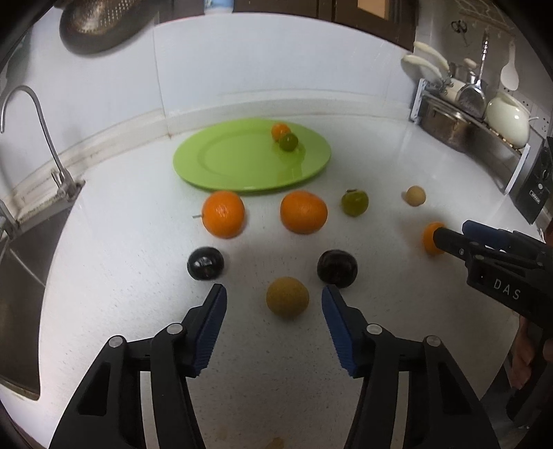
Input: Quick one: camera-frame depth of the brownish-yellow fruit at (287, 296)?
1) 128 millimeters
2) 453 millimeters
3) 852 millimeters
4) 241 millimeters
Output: 1)
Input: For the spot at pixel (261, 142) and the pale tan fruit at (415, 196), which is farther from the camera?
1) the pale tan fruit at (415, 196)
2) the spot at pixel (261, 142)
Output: 2)
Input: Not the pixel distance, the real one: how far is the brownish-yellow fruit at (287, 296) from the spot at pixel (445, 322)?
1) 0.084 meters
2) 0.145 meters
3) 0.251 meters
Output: 2)
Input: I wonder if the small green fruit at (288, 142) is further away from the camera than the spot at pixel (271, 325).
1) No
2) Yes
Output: 2)
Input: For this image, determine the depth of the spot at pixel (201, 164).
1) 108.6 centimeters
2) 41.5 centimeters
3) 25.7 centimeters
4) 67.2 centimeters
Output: 3)
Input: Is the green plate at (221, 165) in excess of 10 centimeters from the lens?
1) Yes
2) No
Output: 1)
